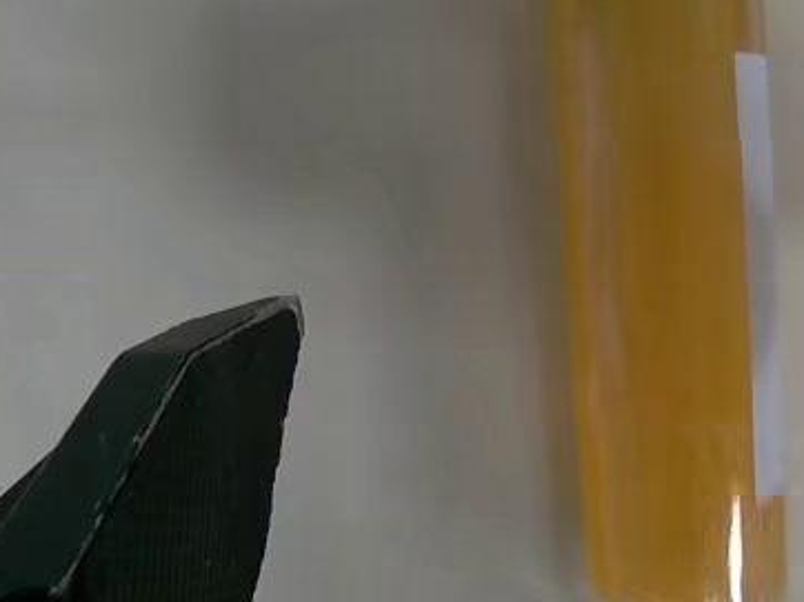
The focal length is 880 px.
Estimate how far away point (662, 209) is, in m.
0.113
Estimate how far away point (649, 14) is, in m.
0.111
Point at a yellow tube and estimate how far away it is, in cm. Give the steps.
Location: (671, 267)
Edge pixels: (565, 272), (774, 271)
Span in the image = √((774 - 565)² + (272 - 271)²) = 209 px
Actual span ≈ 2.9 cm
Distance = focal length · actual span / span in the image = 880 · 2.9 / 209 = 12.2 cm
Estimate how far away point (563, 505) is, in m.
0.134
